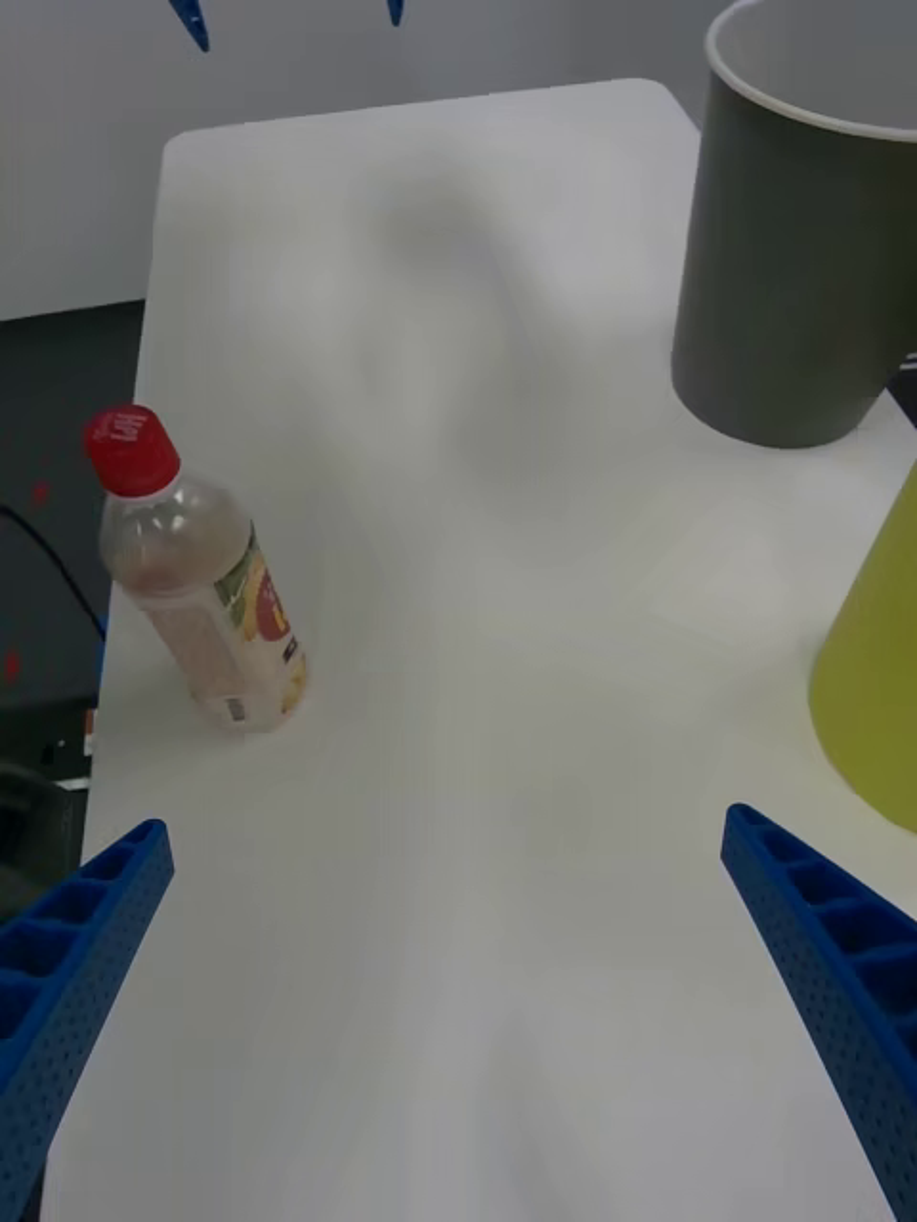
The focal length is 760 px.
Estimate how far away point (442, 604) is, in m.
0.495
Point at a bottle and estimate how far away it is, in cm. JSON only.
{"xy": [199, 569], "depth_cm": 32.8}
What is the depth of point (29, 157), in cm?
159.3
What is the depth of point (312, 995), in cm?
36.3
